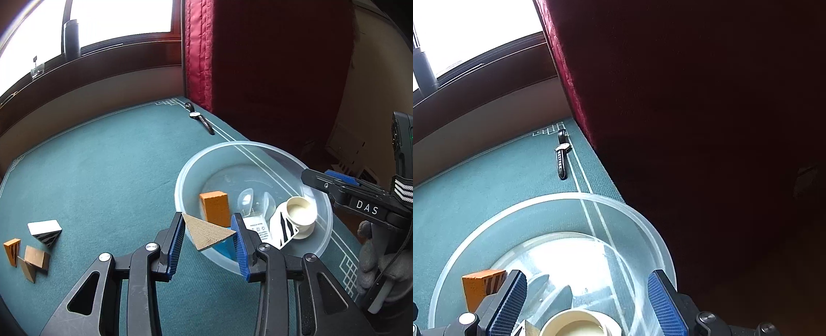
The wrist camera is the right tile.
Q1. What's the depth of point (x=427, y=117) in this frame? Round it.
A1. about 50cm

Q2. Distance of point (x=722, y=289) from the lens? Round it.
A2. about 73cm

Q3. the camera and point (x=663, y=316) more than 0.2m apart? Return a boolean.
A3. false

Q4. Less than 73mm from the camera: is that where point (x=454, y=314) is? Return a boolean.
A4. false

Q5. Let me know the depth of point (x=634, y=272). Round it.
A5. about 18cm

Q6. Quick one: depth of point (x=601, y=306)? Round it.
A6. about 16cm

